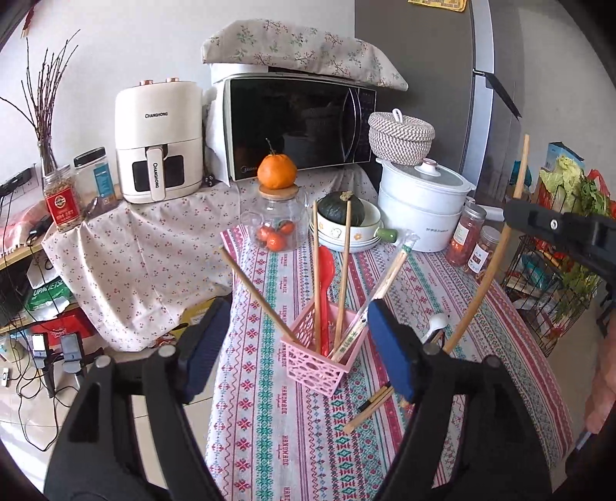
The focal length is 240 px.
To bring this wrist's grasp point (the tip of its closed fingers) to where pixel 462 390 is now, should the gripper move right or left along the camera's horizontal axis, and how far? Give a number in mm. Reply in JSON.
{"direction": "right", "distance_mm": 58}

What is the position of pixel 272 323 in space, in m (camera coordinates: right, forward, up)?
(-0.038, 0.348, -0.125)

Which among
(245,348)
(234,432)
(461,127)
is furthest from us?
(461,127)

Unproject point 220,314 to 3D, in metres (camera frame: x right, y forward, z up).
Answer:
(-0.035, 0.100, -0.033)

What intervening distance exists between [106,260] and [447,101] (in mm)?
1067

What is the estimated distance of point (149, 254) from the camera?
1.697ft

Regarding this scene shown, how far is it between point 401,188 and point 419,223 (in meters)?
0.085

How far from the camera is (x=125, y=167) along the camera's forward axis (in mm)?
423

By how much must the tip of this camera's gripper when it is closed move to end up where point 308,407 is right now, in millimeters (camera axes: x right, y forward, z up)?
(14, 111, -169)

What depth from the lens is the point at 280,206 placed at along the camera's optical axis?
472 millimetres

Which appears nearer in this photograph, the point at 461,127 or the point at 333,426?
the point at 333,426

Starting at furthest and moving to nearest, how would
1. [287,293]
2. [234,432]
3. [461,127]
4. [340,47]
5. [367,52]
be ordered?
1. [461,127]
2. [367,52]
3. [340,47]
4. [287,293]
5. [234,432]

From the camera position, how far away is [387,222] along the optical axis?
52.1 cm

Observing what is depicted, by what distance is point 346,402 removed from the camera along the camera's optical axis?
0.245m

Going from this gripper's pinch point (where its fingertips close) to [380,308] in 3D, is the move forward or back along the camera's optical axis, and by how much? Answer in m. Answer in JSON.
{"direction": "back", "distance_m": 0.027}

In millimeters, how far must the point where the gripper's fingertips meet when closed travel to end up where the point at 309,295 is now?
279

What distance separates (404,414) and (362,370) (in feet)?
0.298

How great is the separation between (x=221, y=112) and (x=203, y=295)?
18.32 inches

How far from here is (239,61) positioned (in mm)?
338

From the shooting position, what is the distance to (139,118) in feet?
1.233

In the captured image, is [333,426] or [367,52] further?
[367,52]

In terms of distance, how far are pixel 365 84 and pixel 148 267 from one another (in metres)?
0.774

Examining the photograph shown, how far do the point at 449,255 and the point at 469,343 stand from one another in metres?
0.242

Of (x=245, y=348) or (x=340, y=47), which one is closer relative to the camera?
(x=245, y=348)

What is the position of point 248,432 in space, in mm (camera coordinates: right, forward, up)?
(-57, 207, -223)

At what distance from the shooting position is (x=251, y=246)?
20.41 inches

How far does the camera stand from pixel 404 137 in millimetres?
435
